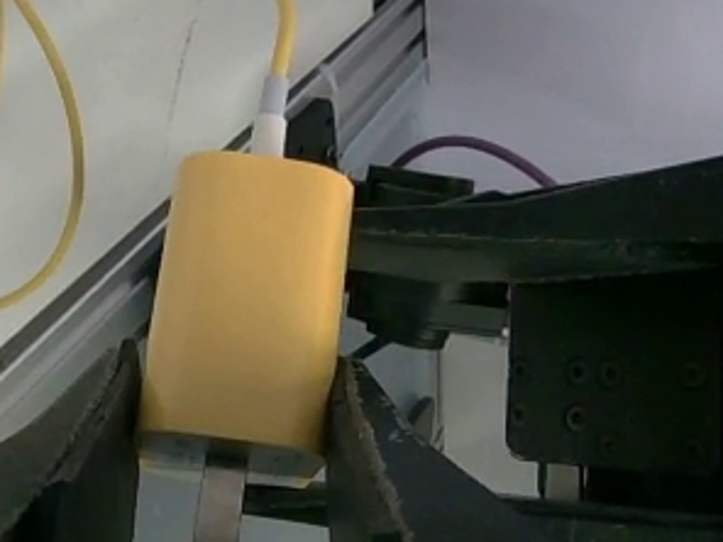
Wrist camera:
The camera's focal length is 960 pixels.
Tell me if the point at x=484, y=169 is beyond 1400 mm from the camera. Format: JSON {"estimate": false}
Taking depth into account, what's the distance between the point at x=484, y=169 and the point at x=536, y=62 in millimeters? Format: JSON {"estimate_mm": 107}
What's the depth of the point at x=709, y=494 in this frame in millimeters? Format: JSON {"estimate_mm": 185}
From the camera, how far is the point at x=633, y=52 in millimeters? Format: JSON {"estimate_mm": 711}
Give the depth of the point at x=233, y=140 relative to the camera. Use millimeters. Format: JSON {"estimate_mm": 521}
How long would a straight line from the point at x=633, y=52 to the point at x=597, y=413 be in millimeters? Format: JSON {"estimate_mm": 563}
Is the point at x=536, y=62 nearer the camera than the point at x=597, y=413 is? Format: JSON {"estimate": false}
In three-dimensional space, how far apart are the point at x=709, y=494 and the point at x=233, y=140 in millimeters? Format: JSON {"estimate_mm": 380}
